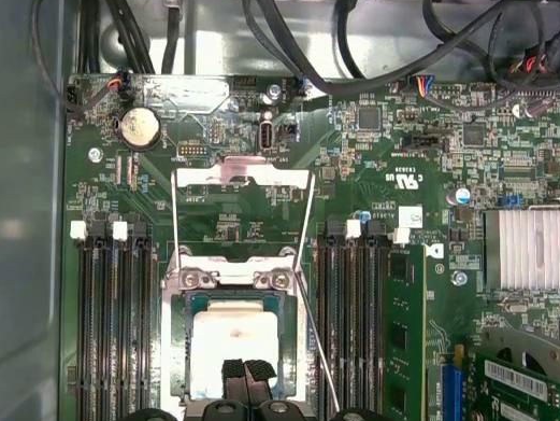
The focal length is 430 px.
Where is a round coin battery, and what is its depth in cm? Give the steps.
Location: (137, 127)
Endpoints: (124, 112), (156, 144)
Apparent size = √((156 − 124)² + (144 − 112)²) = 45 px
Actual size ≈ 2.3 cm
Distance = focal length × actual size ÷ apparent size = 430 × 2.3 ÷ 45 = 22.0 cm
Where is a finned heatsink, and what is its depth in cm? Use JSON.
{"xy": [522, 249], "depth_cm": 21.9}
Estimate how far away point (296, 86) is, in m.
0.230
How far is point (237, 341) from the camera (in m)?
0.215
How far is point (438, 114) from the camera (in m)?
0.231
